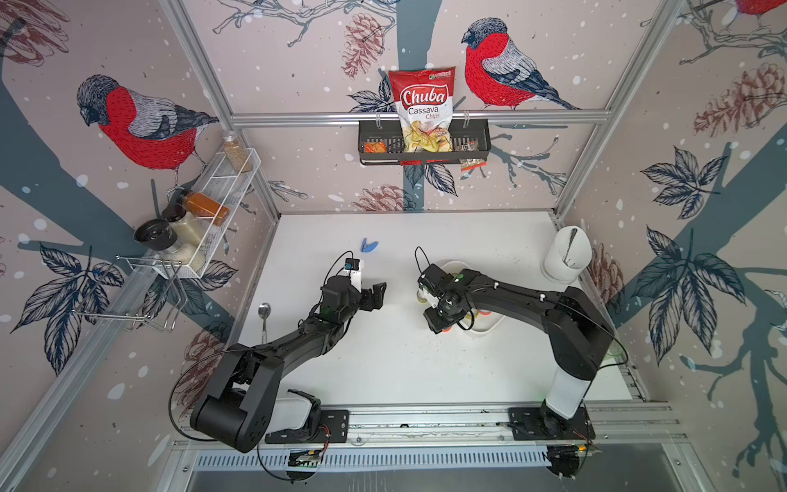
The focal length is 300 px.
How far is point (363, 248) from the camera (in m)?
1.083
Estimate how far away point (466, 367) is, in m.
0.845
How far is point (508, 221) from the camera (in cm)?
123.0
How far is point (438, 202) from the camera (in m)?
1.245
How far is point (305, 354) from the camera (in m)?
0.570
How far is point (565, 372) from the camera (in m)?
0.512
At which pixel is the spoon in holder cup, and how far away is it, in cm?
(572, 235), 96.4 cm
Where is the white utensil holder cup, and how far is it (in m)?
(568, 256), 0.976 m
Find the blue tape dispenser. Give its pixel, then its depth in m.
(366, 247), 1.092 m
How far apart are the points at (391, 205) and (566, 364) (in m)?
0.891
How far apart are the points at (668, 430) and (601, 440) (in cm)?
16.8
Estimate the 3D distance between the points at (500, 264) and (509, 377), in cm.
39.0
